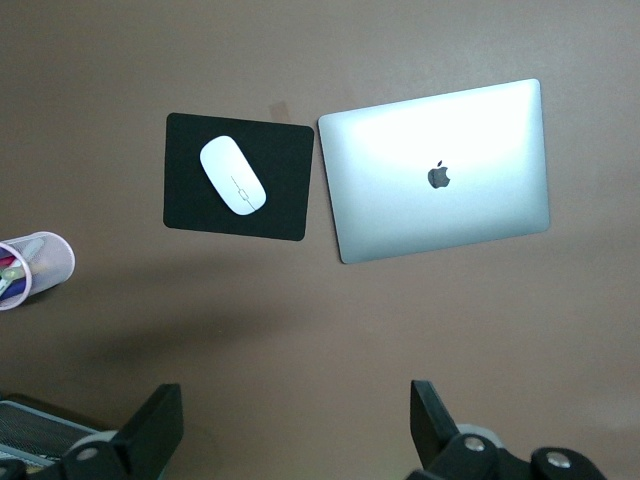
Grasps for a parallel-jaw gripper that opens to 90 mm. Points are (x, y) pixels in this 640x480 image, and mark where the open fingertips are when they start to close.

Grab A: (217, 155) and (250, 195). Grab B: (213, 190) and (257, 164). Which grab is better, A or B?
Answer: B

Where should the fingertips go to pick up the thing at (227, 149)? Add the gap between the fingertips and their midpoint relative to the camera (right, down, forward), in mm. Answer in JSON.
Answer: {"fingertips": [[211, 190], [257, 161]], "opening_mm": 77, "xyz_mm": [-125, -96, 544]}

